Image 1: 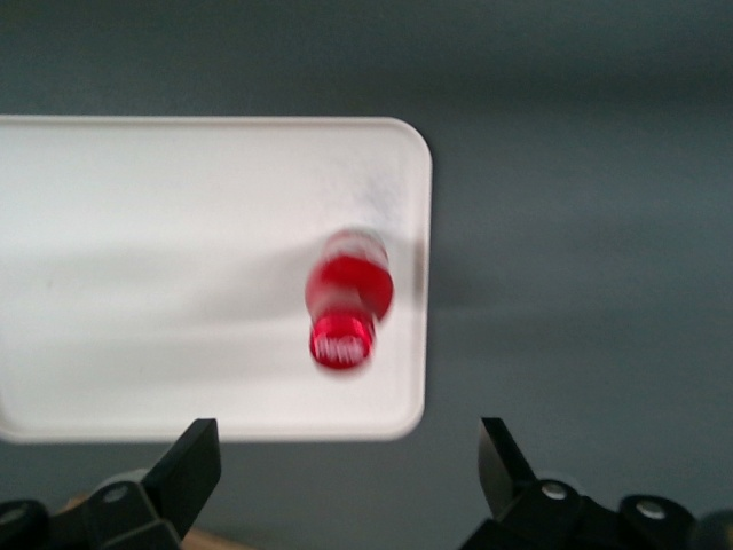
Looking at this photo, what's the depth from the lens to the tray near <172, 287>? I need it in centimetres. Approx. 35.9 cm.
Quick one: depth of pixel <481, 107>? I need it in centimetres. Approx. 33.5 cm.
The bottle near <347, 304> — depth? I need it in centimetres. Approx. 19.4 cm.
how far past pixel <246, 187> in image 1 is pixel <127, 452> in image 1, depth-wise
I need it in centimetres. Approx. 5.4 cm.
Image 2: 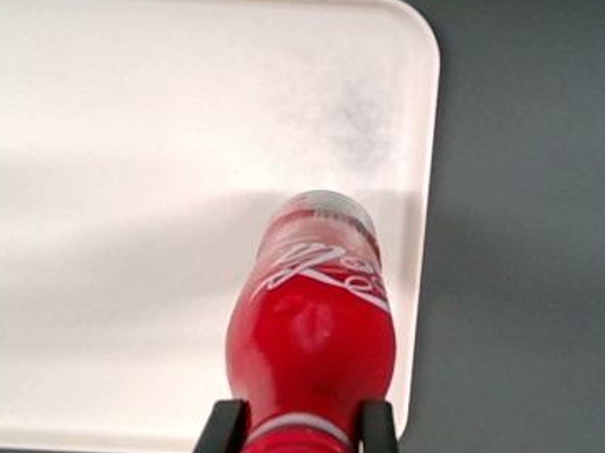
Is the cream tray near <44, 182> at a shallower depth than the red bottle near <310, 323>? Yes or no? No.
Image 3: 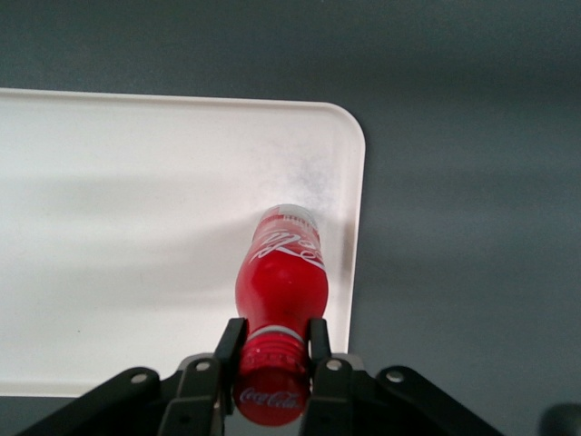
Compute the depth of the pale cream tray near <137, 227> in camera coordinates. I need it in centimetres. Approx. 29.1 cm.
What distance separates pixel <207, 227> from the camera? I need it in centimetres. Approx. 29.2 cm.
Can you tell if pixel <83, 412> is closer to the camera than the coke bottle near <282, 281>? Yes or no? Yes.
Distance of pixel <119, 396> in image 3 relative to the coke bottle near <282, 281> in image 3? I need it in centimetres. Approx. 8.5 cm.
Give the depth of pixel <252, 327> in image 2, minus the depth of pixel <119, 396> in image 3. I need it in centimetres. 8.0 cm.
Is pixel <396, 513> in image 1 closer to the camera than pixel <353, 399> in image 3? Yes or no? No.
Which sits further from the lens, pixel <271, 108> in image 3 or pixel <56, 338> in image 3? Pixel <56, 338> in image 3.
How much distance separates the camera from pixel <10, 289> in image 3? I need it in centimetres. Approx. 30.1 cm.
